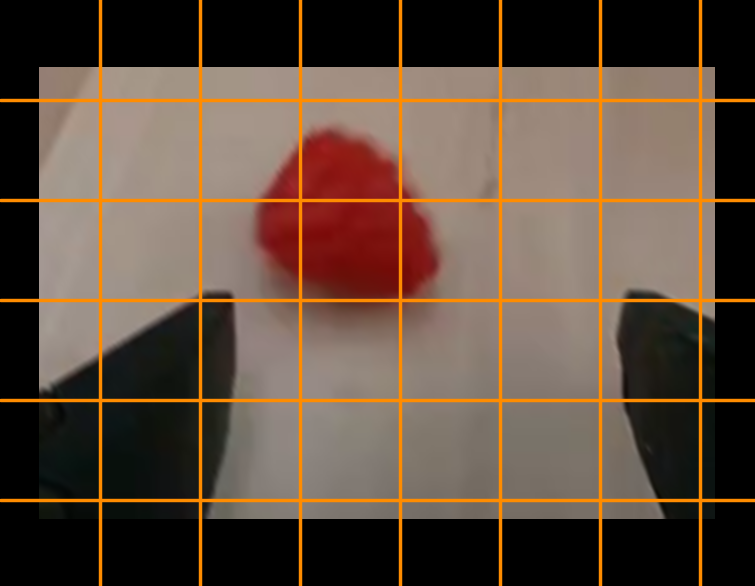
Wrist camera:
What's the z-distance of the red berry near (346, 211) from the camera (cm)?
Approx. 11.6 centimetres.
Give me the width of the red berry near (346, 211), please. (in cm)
Approx. 2.8 centimetres.
